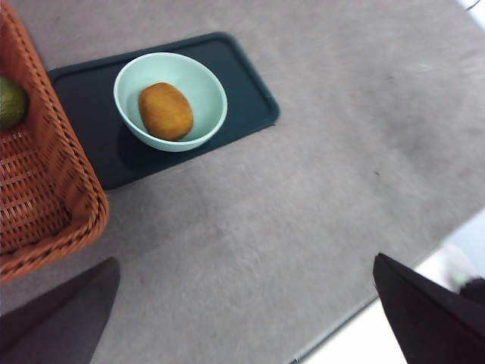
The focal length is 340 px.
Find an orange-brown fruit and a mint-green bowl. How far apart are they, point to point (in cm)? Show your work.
Orange-brown fruit: pixel (165, 111), depth ≈ 38.5 cm
Mint-green bowl: pixel (206, 84), depth ≈ 42.3 cm
Difference in the image plane ≈ 5.8 cm
Depth difference = 42.3 − 38.5 = 3.8 cm
Distance = √(difference in the image plane² + depth difference²) = √(5.8² + 3.8²) = 6.9 cm
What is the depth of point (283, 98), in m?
0.509
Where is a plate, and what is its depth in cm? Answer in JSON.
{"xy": [246, 84], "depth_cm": 49.4}
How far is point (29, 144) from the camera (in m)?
0.363
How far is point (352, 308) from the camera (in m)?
0.411
